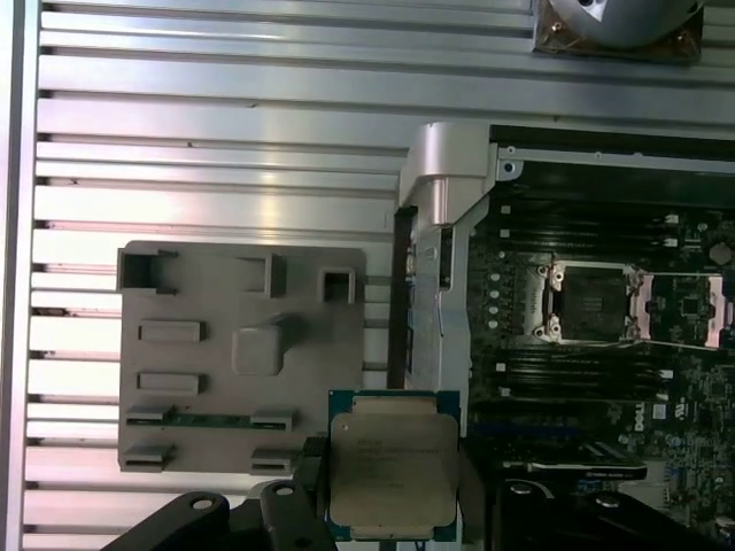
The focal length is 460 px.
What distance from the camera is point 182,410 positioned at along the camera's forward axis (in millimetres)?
408

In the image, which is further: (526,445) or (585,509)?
(526,445)

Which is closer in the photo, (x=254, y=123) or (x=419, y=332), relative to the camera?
(x=419, y=332)

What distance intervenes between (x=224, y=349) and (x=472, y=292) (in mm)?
228

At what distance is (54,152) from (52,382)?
0.211 meters

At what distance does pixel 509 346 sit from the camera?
0.406 metres

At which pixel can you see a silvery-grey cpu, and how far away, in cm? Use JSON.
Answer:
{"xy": [394, 471], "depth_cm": 15.1}

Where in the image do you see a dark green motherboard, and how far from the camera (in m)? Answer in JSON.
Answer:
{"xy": [689, 230], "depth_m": 0.411}

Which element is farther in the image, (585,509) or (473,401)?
(473,401)

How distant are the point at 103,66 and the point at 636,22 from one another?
1.568ft

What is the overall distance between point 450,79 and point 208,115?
0.226m

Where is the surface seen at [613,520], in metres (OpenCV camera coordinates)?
(0.056, 0.053, 0.101)

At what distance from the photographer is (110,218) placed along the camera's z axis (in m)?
0.412

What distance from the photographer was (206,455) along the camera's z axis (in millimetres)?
410

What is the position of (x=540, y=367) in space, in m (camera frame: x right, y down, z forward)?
(0.156, 0.077, 0.406)

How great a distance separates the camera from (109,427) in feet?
1.354

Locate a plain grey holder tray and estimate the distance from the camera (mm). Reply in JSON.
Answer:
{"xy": [207, 311], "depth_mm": 408}

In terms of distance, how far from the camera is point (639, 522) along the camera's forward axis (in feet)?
0.326

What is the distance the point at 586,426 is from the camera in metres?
0.409

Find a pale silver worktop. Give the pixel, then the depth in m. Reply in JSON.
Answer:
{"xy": [207, 139], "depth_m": 0.415}

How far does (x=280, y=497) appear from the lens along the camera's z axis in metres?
0.108
